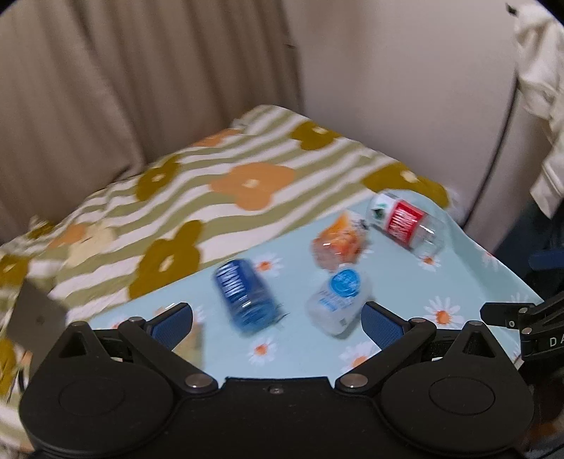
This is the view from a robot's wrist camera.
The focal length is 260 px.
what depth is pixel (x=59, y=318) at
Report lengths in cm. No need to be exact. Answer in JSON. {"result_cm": 62}
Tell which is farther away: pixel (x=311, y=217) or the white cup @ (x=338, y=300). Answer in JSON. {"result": "pixel (x=311, y=217)"}
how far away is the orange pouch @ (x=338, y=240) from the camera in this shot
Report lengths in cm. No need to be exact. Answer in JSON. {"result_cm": 36}
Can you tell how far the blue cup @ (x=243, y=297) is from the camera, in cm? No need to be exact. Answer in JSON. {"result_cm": 32}
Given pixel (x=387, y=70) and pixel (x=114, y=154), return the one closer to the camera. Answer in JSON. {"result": "pixel (x=387, y=70)"}
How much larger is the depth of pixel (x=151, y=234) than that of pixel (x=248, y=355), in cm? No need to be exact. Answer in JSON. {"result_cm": 51}
